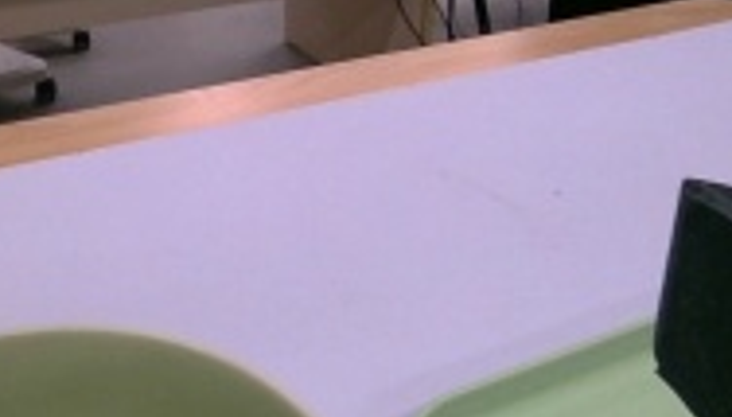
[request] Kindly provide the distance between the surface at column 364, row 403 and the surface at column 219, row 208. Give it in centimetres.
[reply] 12.9cm
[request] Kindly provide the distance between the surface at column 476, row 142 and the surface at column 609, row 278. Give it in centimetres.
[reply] 12.0cm
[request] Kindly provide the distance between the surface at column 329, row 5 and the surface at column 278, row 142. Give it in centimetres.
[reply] 153.5cm
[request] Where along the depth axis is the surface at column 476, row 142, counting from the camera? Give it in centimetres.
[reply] 44.2cm
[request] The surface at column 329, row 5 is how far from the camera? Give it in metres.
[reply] 1.900m
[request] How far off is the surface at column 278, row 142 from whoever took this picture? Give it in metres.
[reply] 0.426m
